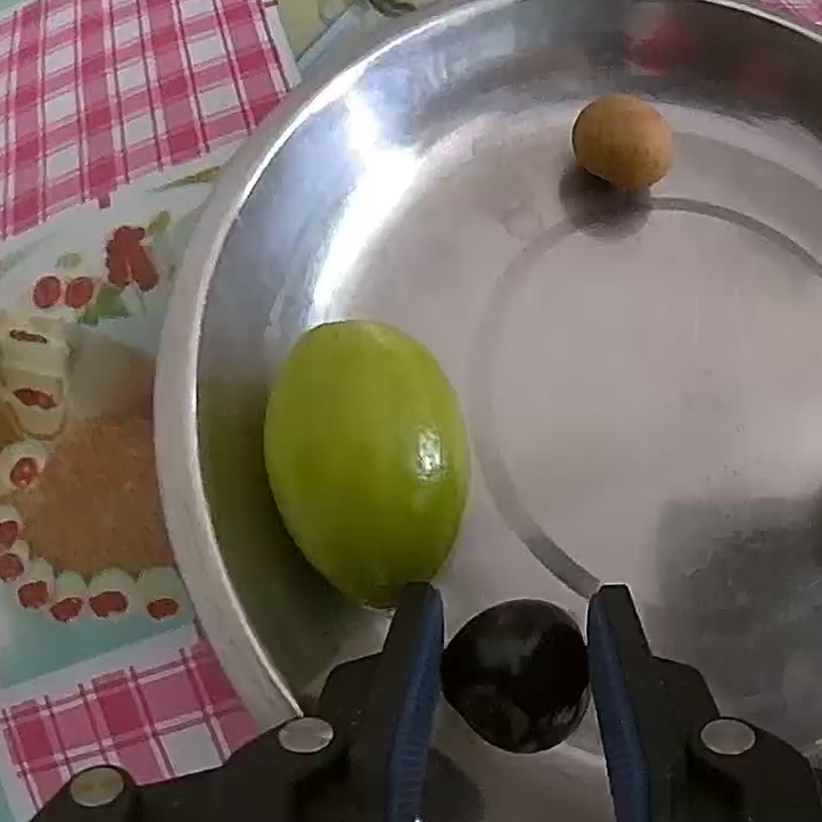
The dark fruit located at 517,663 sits 110 millimetres from the camera.
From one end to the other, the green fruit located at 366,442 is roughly 51 millimetres.
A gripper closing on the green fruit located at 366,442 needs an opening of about 36 millimetres.
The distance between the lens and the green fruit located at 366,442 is 117 millimetres.
